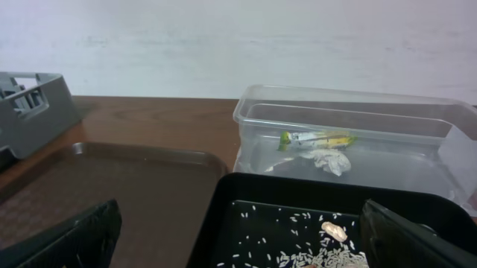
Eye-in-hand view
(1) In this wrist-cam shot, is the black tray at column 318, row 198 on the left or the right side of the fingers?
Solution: Right, as far as I can tell.
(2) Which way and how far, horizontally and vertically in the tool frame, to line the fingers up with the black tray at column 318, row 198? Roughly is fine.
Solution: Move the gripper 10 cm right and 13 cm down.
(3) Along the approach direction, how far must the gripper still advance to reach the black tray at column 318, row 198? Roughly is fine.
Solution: I'd say 17 cm.
